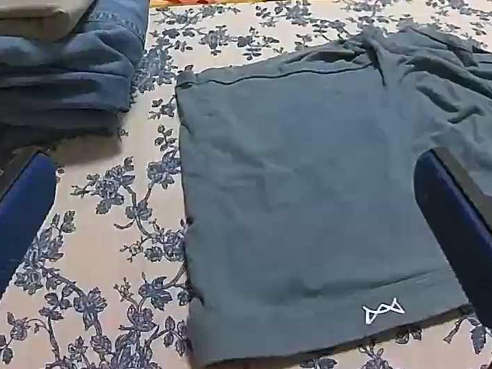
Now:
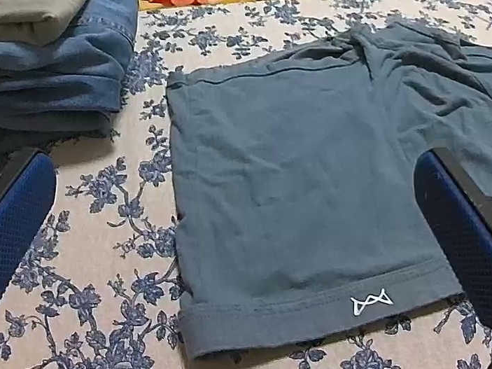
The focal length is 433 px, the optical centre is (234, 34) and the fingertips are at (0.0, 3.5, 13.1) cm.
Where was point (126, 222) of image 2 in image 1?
[134, 224]
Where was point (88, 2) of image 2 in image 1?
out of view
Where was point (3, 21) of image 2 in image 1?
[11, 15]
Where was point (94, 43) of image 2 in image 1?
[104, 39]
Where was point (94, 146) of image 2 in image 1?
[100, 145]
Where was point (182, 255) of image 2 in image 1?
[191, 260]
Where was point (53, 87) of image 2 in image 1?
[61, 84]
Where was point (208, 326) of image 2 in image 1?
[217, 333]
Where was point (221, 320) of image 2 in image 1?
[231, 327]
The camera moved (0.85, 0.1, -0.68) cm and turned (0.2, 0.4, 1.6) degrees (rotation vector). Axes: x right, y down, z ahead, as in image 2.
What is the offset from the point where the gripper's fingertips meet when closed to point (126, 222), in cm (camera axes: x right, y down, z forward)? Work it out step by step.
In image 1: (134, 224)
Lens distortion: too large to triangulate
Estimated depth ~ 26.8 cm
Right of the camera ~ -7.3 cm
Down from the camera ~ 12.8 cm
From the fingertips = (right, down, depth) - fingertips = (-7.3, 12.8, 26.8) - (0.0, 3.5, 13.1) = (-7.3, 9.3, 13.7) cm
Would the fingertips close on that exact spot? no
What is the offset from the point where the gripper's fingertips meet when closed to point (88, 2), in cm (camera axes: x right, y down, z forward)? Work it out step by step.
In image 1: out of view, so can't triangulate
Estimated depth ~ 35.5 cm
Right of the camera ~ -12.5 cm
Down from the camera ~ -2.7 cm
From the fingertips = (right, down, depth) - fingertips = (-12.5, -2.7, 35.5) - (0.0, 3.5, 13.1) = (-12.5, -6.2, 22.4) cm
Would the fingertips close on that exact spot? no
